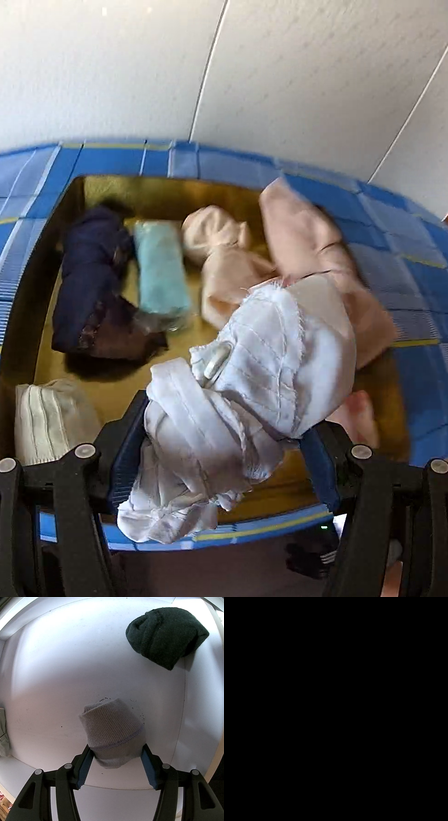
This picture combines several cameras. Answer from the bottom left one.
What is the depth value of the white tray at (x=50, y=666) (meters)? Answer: 0.153
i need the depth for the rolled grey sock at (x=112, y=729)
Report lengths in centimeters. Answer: 9.5
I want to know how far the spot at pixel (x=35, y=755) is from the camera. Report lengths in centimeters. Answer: 18.0
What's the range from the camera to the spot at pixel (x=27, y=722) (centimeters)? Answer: 17.4
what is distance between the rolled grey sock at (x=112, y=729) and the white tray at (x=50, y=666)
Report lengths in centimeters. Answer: 15.6
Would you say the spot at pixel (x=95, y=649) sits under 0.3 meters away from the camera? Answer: yes
